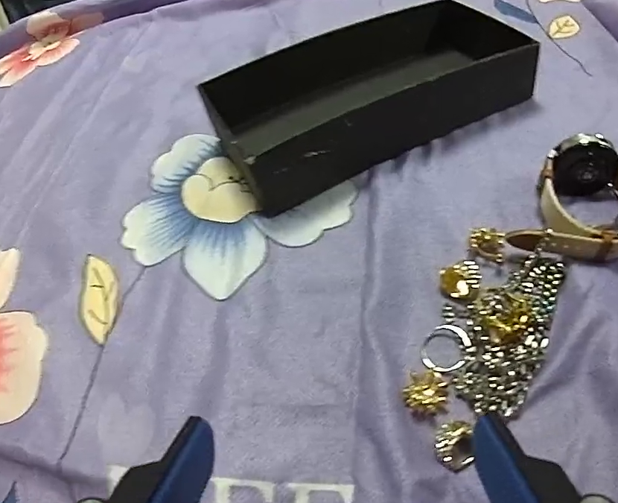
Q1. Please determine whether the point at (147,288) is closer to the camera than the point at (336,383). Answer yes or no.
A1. no

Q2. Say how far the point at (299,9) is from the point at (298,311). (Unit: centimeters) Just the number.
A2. 33.8

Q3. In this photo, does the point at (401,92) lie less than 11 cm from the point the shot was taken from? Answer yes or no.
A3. no

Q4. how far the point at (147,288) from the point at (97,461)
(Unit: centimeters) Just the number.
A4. 9.1

